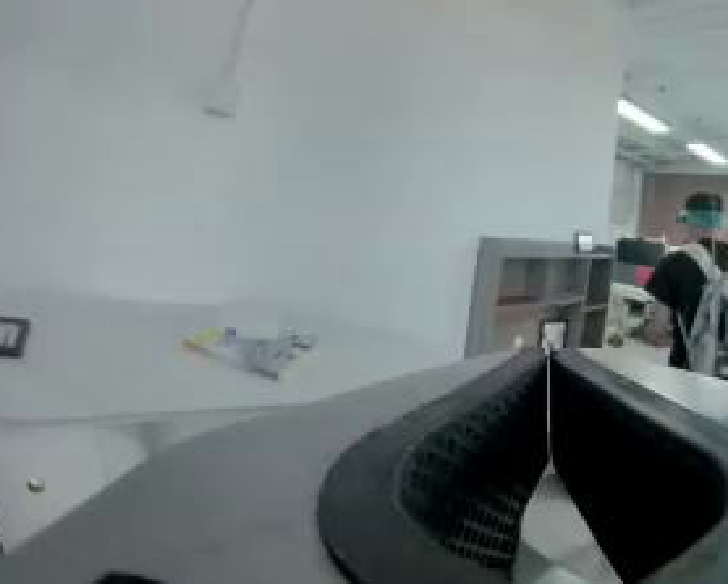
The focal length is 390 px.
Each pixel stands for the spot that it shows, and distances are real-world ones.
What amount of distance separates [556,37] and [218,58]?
143.2 cm

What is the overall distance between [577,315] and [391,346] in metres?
1.13

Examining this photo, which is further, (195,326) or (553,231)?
(553,231)

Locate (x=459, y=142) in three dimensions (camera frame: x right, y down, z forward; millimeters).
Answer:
(334, -551, 1398)

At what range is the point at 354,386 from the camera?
0.89m

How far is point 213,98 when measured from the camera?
3.526 ft

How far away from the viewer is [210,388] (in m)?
0.82

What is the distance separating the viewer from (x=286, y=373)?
3.002ft

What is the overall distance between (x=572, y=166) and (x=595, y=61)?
0.61 metres

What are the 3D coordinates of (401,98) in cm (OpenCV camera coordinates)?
(9.4, -64.6, 126.4)

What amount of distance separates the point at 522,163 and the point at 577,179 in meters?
0.41

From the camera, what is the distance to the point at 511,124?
146.4 centimetres

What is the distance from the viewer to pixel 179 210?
1144 mm

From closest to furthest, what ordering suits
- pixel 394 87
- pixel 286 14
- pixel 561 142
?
pixel 286 14
pixel 394 87
pixel 561 142

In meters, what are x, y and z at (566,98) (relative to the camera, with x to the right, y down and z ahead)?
(0.916, -0.898, 1.540)

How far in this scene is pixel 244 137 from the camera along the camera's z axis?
1143 millimetres

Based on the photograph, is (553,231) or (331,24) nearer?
(331,24)

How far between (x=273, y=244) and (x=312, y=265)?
139 mm

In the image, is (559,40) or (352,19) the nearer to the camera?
(352,19)

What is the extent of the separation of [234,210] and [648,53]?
9.172 ft

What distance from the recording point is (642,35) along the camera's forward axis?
173.7 cm

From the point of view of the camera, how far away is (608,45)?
1.55 meters

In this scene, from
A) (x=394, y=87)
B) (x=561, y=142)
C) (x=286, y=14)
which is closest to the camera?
(x=286, y=14)
